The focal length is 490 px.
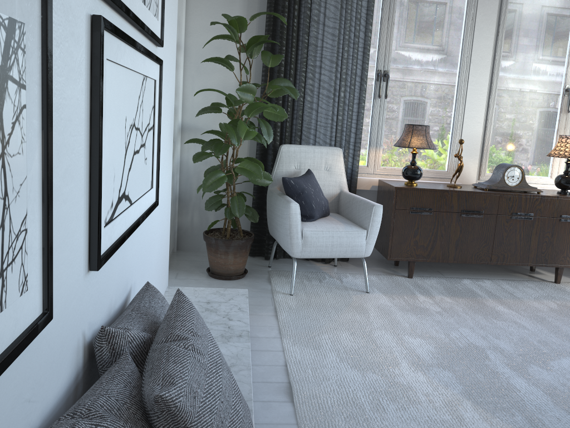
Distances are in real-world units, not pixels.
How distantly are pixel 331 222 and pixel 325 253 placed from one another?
0.21m

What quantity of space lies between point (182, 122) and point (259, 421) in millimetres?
2270

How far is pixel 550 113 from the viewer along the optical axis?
3673 millimetres

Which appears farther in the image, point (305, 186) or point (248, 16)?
point (248, 16)

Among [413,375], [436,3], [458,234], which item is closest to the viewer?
[413,375]

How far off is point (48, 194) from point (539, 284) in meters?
3.36

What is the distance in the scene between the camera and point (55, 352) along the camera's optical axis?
0.87 m

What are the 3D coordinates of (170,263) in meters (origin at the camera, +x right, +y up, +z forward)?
(-0.75, -0.45, 3.24)

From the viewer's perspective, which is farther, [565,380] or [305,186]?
[305,186]

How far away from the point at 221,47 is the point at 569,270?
10.0 ft

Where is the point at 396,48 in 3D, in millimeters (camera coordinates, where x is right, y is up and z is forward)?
(791, 1033, 3495)

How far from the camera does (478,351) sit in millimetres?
2224

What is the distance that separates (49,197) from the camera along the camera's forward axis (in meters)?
0.75

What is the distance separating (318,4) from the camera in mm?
3263

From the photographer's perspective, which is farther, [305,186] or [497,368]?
[305,186]

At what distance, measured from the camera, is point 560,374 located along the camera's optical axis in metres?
2.07

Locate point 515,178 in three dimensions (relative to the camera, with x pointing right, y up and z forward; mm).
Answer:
(1525, 107, 3269)

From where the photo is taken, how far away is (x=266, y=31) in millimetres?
3274

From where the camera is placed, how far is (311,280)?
10.1ft

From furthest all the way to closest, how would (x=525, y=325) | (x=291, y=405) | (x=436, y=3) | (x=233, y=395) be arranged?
(x=436, y=3) → (x=525, y=325) → (x=291, y=405) → (x=233, y=395)

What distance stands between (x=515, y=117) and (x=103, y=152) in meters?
3.38

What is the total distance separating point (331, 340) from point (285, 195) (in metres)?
0.98

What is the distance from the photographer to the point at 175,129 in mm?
3171
